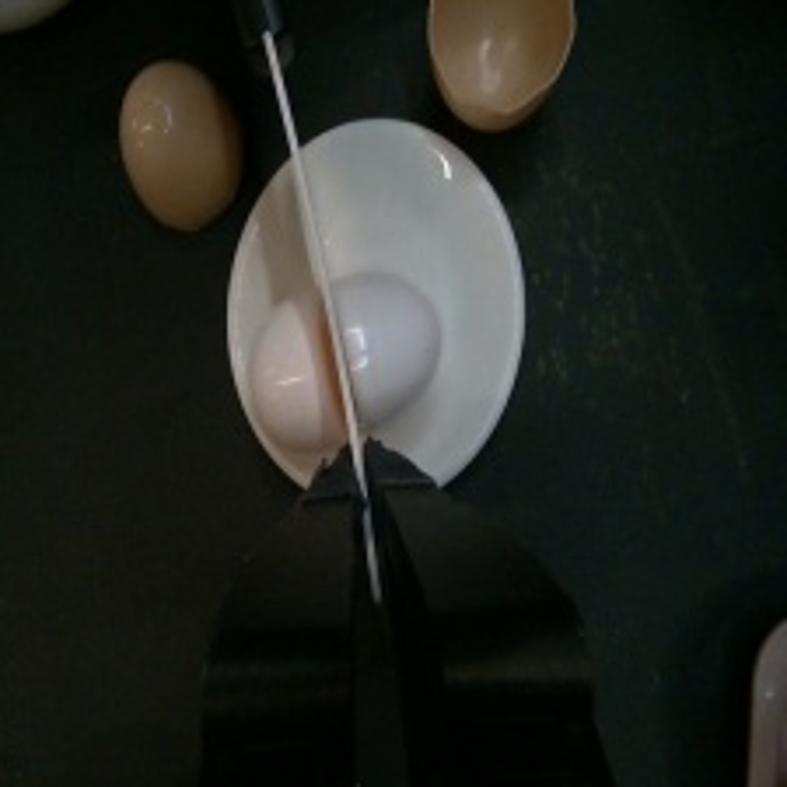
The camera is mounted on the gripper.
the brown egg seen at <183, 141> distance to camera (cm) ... 18.7
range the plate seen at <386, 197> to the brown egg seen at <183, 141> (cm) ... 7.1
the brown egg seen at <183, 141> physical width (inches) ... 1.6
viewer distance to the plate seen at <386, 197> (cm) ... 19.0
